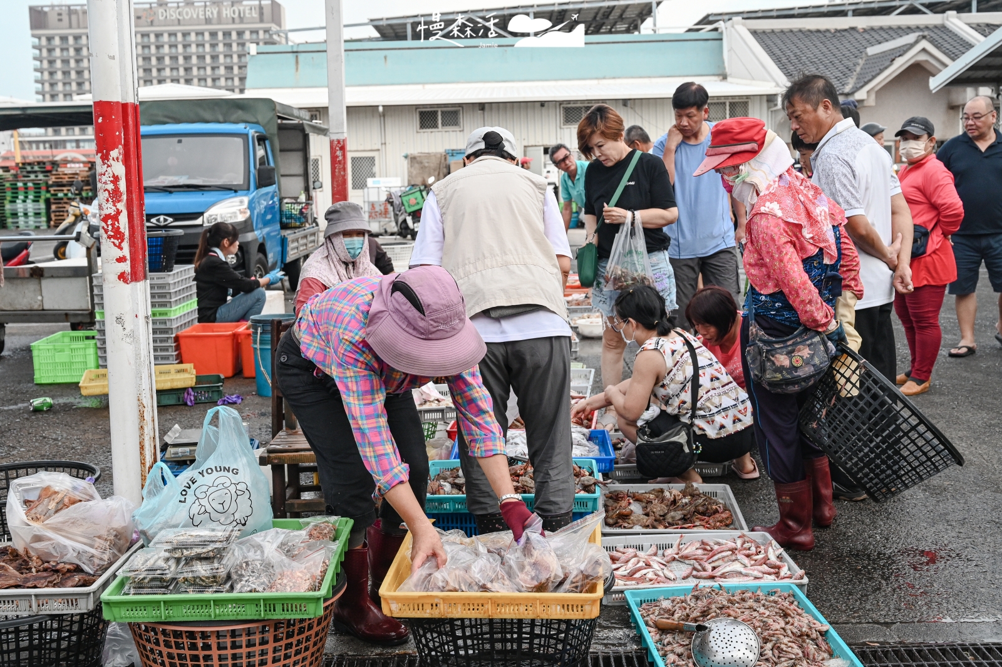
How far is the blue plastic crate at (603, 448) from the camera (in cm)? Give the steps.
Edge pixels: (597, 429), (609, 472)
Real size ≈ 26.0 cm
Size in pixels = sqrt((609 - 597)^2 + (472 - 429)^2) = 45 px
Focal length ≈ 850 px
Depth = focal length * real size / size in pixels = 850 * 26.0 / 45 = 491.1 cm
